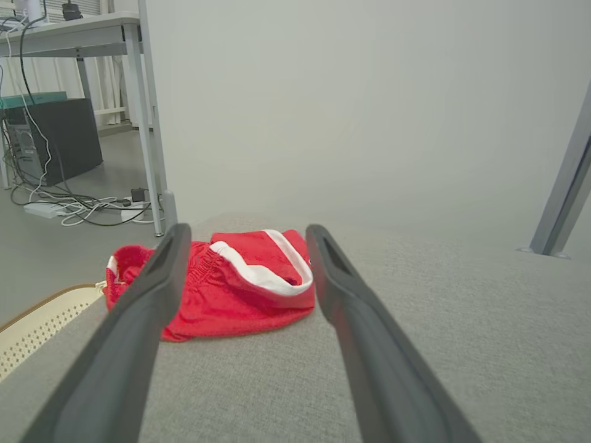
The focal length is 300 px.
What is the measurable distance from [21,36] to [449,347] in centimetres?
165.3

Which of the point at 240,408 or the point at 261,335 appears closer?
the point at 240,408

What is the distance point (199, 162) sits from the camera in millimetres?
904

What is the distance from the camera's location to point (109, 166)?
1942mm

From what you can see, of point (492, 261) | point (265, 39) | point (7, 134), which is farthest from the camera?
point (7, 134)

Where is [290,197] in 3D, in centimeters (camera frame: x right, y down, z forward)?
(-1.6, -6.8, 86.0)

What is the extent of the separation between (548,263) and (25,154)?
223.6cm

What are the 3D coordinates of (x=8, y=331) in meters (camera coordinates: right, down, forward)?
(-0.566, 0.220, 0.520)

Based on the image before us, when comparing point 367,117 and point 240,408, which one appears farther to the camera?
point 367,117

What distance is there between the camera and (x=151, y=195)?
1.063 meters

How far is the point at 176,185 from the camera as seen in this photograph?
973mm

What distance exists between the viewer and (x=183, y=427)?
0.660 feet

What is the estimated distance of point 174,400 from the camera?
217mm

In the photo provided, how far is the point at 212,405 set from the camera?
0.218m

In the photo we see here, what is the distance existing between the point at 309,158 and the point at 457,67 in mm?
362

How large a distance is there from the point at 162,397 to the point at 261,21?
30.13 inches

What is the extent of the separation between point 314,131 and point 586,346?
619mm

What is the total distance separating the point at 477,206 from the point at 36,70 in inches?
140.66

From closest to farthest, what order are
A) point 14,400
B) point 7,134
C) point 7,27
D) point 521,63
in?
point 14,400 → point 521,63 → point 7,27 → point 7,134

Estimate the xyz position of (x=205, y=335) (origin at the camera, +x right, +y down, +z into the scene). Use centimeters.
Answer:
(-8.0, 10.2, 26.3)

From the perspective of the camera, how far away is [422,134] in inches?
27.43

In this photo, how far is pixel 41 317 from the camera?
591 millimetres

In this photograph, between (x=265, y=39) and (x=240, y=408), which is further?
(x=265, y=39)
